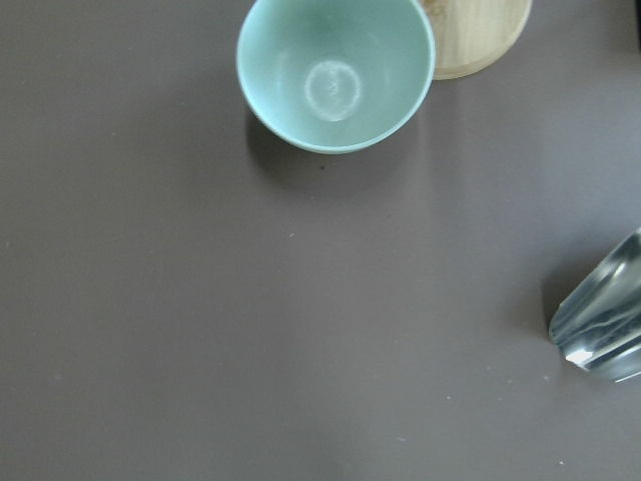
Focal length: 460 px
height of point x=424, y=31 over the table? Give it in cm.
Its height is 5 centimetres.

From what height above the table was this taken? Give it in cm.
The camera is at 36 centimetres.

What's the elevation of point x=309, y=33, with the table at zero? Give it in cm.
Its height is 2 centimetres.

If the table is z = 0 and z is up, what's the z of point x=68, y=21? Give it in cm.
Its height is 0 centimetres.

